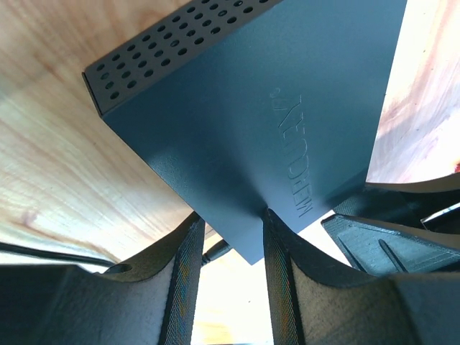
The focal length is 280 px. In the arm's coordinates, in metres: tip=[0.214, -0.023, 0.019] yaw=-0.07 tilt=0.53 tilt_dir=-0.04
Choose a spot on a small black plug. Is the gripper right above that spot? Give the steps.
Small black plug: at (218, 250)
Where the gripper would land: (232, 213)
Error right in the image ≈ -0.008 m
Error up in the image ≈ -0.047 m
Image right, in the arm's axes = (cos(yaw), sin(yaw)) = (cos(-0.07), sin(-0.07)) = (0.998, -0.070)
Image up, in the arm's axes = (-sin(yaw), cos(yaw)) = (0.070, 0.998)
Move = error right × image right + error up × image up = -0.008 × (0.998, -0.070) + (-0.047) × (0.070, 0.998) = (-0.011, -0.046) m
New position = tip + move = (0.214, -0.023) + (-0.011, -0.046) = (0.203, -0.069) m
Length of the move = √((-0.011)² + (-0.046)²) = 0.047 m
Lined up (within 0.02 m)? 0.047 ≥ 0.02, so no
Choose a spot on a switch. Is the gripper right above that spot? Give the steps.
Switch: at (251, 93)
Where the gripper would land: (232, 213)
Error right in the image ≈ 0.000 m
Error up in the image ≈ 0.078 m
Image right, in the arm's axes = (cos(yaw), sin(yaw)) = (cos(-0.07), sin(-0.07)) = (0.998, -0.070)
Image up, in the arm's axes = (-sin(yaw), cos(yaw)) = (0.070, 0.998)
Move = error right × image right + error up × image up = 0.000 × (0.998, -0.070) + 0.078 × (0.070, 0.998) = (0.005, 0.078) m
New position = tip + move = (0.214, -0.023) + (0.005, 0.078) = (0.219, 0.055) m
Length of the move = √(0.005² + 0.078²) = 0.078 m
Lined up (within 0.02 m)? 0.078 ≥ 0.02, so no
